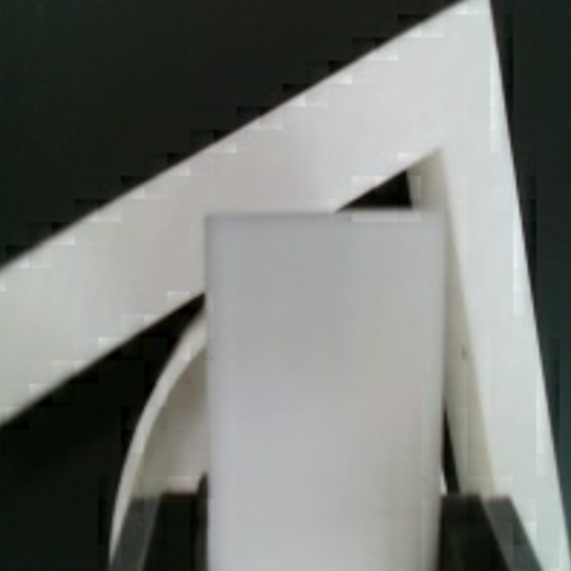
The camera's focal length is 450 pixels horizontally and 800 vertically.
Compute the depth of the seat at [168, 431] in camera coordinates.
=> 148 mm
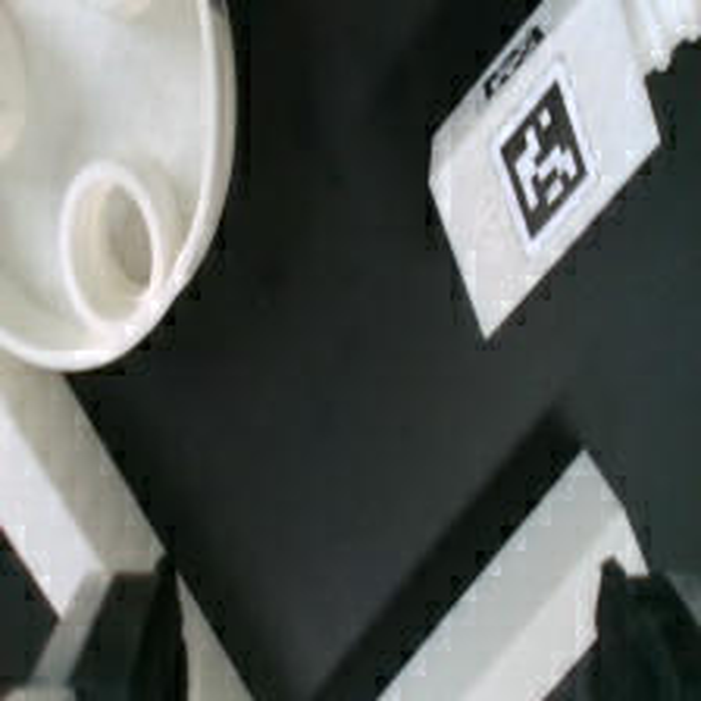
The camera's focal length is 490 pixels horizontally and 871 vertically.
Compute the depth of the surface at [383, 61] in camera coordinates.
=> 179 mm
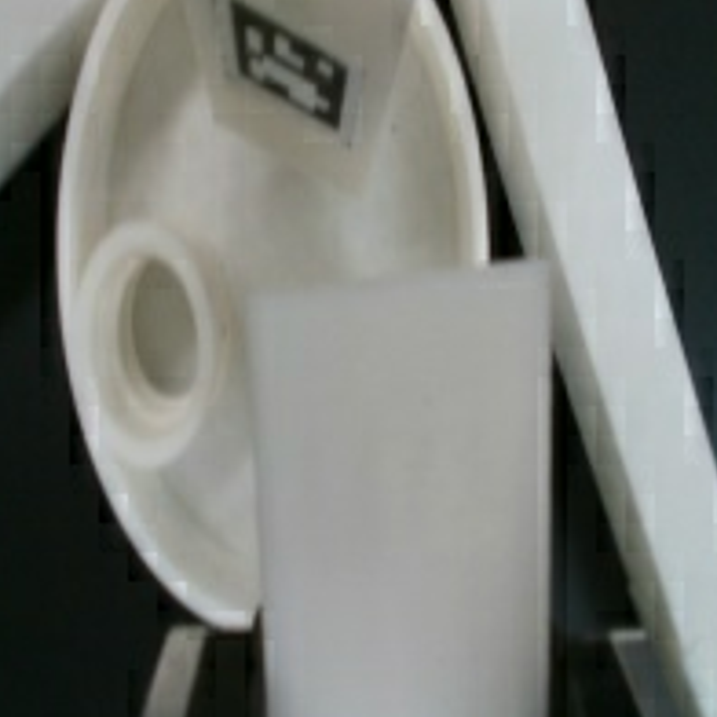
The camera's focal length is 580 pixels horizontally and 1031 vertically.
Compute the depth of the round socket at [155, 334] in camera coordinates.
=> 161 mm
